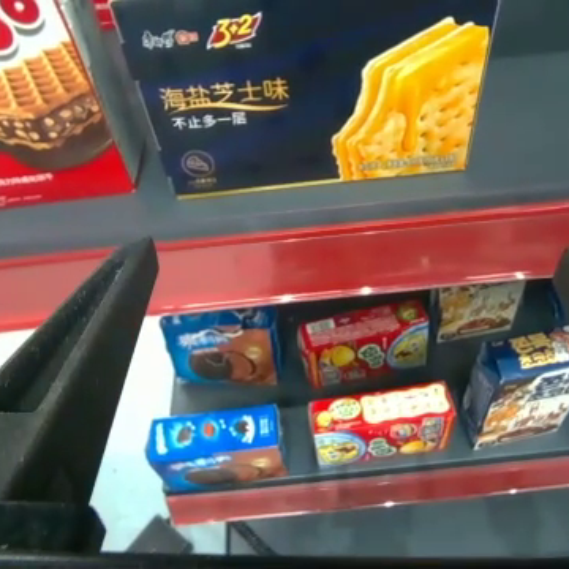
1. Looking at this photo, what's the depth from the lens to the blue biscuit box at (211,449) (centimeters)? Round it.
49 centimeters.
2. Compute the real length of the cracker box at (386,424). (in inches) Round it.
6 inches.
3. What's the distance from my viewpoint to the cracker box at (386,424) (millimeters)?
523 millimeters.
